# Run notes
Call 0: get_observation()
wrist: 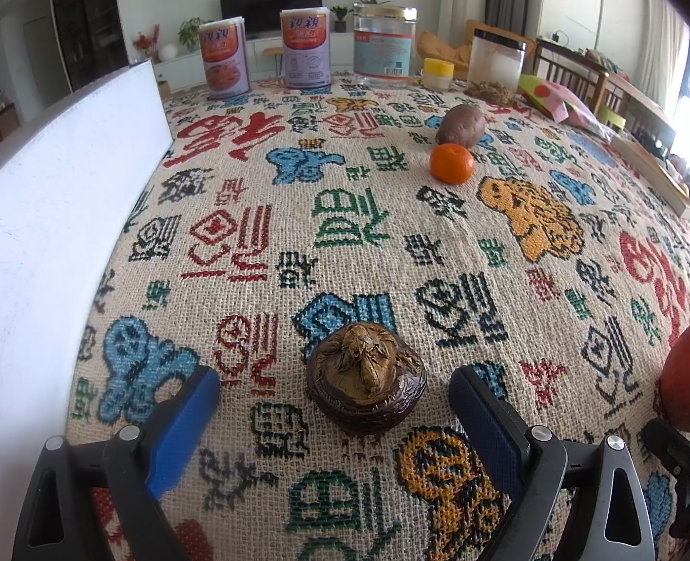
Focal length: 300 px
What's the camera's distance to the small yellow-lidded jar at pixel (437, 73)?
Somewhere near 0.351 meters.
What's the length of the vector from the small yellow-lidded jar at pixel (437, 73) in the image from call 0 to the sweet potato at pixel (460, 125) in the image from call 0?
That's roughly 0.227 meters.
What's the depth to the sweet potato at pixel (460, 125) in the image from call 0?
Close to 0.214 meters.
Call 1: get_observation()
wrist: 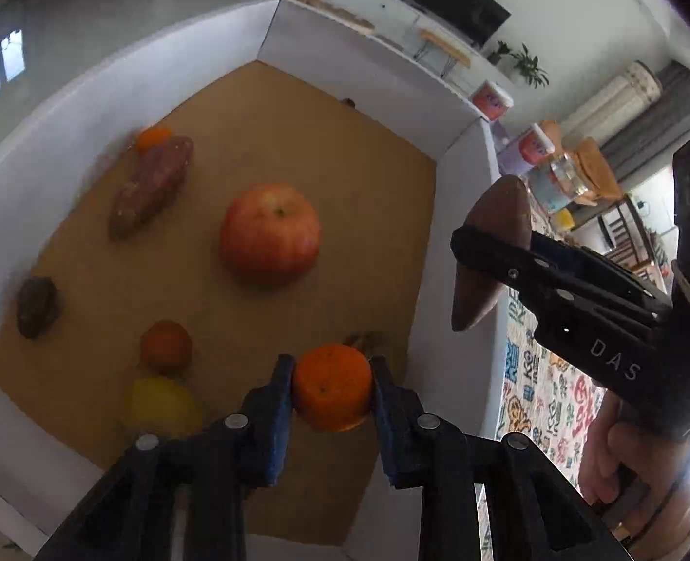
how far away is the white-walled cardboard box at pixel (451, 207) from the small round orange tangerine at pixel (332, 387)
Roughly 0.242 meters in a straight line.
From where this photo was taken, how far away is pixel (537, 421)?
Approximately 0.303 meters.
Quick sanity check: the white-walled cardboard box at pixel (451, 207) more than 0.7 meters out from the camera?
no
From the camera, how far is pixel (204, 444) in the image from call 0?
Close to 0.095 meters.
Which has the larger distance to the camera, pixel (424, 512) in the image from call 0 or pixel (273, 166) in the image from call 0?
That's pixel (273, 166) in the image from call 0.
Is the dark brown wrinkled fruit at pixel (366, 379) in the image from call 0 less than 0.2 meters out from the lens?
yes
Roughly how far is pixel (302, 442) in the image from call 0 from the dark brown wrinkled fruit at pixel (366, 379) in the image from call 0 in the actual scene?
Around 0.039 meters.
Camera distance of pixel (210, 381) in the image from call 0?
About 0.100 meters.
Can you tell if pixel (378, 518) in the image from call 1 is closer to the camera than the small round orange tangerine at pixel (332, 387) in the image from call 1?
no
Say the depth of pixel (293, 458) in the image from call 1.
Roughly 0.170 meters.
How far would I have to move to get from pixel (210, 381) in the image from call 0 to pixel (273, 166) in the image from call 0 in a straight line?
Roughly 0.168 meters.
